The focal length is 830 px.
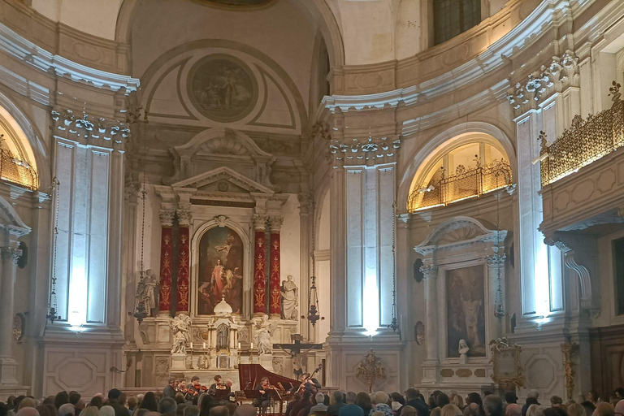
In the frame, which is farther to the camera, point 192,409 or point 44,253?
point 44,253

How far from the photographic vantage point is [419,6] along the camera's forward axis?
914 inches

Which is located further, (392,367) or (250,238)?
(250,238)

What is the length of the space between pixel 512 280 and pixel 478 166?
3.29 m

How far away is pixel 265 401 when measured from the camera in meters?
18.1

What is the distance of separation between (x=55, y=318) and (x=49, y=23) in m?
7.36

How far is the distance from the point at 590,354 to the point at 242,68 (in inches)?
696

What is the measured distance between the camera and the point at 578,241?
15312mm

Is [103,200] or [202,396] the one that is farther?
[103,200]

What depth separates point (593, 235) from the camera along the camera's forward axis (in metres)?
15.3

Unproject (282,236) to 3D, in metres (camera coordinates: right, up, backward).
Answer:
(-1.03, -0.97, -28.70)

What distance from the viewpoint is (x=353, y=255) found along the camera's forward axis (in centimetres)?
2261

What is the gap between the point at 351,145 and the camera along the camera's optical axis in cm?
2303

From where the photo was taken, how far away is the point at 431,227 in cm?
2192

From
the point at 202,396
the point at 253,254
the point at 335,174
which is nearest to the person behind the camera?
the point at 202,396

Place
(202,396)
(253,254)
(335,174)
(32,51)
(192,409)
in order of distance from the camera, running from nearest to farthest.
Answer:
(192,409) < (202,396) < (32,51) < (335,174) < (253,254)

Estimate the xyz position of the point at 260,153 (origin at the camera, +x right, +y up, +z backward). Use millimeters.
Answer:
(-1764, 1847, -28266)

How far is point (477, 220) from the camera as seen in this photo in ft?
66.3

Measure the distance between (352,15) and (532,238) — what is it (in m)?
9.45

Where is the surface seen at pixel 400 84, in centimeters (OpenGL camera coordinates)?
(245, 345, -2300)

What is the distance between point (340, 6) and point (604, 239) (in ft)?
38.0

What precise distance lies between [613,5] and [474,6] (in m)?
6.81

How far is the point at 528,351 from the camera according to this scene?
17297 millimetres
